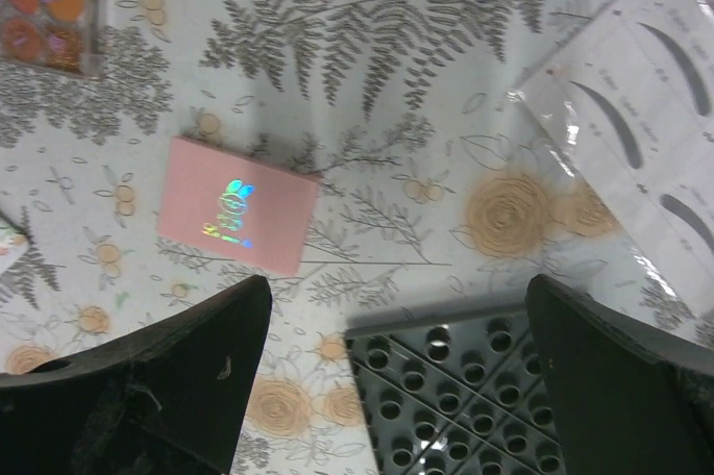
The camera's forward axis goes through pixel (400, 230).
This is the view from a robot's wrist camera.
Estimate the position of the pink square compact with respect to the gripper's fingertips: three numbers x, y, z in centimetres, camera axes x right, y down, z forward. (-7.8, -3.1, 6.8)
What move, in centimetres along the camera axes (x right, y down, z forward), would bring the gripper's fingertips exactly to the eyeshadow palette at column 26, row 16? (-16.9, -11.6, 5.3)
